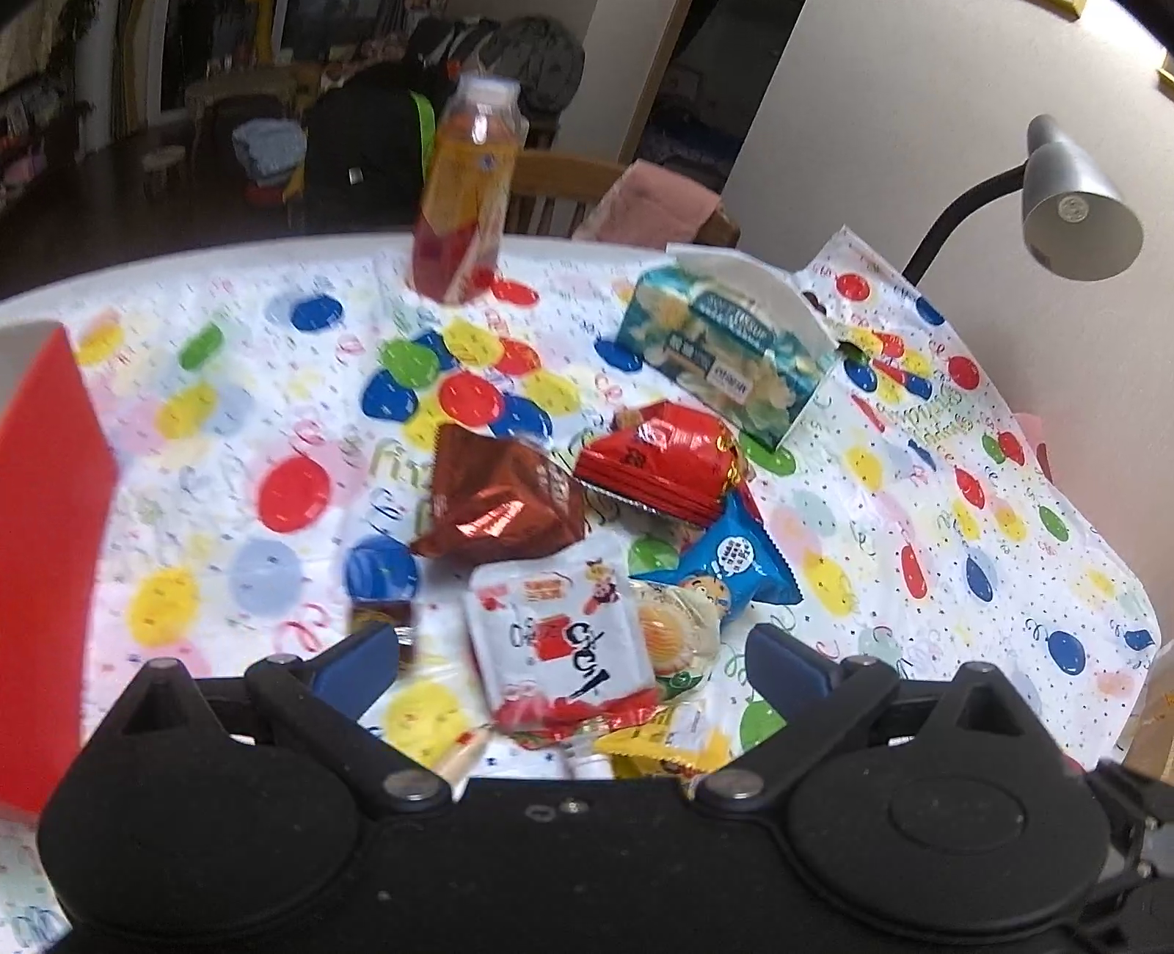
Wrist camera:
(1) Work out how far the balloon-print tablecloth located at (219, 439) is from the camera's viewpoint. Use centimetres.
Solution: roughly 27 cm
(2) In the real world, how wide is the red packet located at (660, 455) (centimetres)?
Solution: roughly 8 cm
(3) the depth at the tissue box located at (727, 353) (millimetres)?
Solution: roughly 377 mm
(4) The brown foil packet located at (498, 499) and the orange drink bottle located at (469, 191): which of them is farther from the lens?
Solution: the orange drink bottle
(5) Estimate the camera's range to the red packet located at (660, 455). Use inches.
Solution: roughly 11 in
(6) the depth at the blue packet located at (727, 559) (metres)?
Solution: roughly 0.26 m
